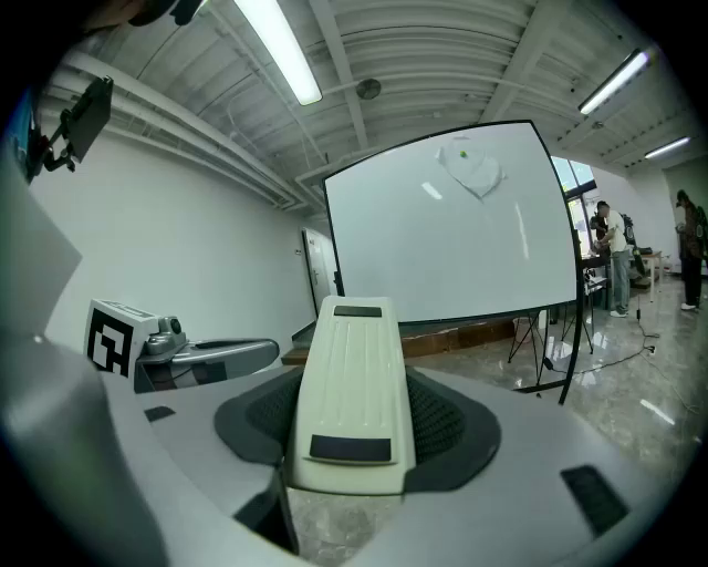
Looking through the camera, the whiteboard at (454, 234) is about 25.8 inches away.
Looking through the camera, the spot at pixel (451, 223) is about 25.7 inches away.
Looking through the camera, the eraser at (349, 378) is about 3.3 inches away.
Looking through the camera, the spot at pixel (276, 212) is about 102.5 inches away.
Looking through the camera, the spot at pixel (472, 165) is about 22.2 inches away.
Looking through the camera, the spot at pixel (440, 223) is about 26.5 inches away.
